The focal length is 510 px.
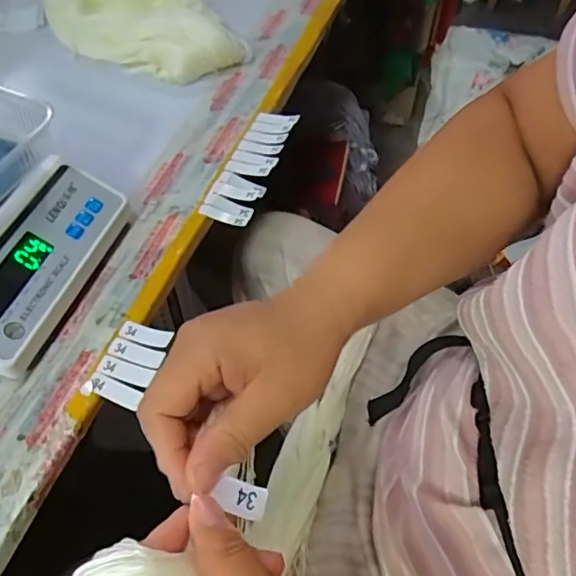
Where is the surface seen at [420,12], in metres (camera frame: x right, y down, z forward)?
(0.295, -0.621, 1.176)

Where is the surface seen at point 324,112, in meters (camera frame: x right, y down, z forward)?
(0.070, -0.346, 1.015)

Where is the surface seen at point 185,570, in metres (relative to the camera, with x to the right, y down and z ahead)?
(-0.041, 0.111, 0.200)

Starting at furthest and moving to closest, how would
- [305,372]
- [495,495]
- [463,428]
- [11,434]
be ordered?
[11,434], [463,428], [495,495], [305,372]

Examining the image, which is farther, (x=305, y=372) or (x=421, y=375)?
(x=421, y=375)

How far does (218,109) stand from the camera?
585 millimetres

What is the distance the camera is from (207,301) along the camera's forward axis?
114.9 centimetres

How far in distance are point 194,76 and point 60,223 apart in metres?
0.283

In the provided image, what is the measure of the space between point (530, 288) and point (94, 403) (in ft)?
1.017

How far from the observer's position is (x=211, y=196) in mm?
503

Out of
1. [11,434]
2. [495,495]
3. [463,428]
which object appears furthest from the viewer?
[11,434]

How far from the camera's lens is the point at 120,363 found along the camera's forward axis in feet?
1.317

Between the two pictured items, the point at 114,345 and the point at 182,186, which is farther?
the point at 182,186

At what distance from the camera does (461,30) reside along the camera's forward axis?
5.323 ft

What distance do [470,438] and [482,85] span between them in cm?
154.7

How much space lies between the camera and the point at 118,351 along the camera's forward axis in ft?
1.340

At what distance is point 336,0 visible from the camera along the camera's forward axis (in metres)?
0.728

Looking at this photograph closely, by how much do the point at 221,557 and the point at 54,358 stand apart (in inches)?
10.52

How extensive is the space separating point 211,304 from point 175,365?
0.933m

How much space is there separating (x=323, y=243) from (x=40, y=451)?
1.244 feet

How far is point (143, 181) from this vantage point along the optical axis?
529 millimetres

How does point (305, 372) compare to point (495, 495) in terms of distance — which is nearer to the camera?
point (305, 372)

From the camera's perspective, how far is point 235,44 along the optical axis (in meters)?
0.628
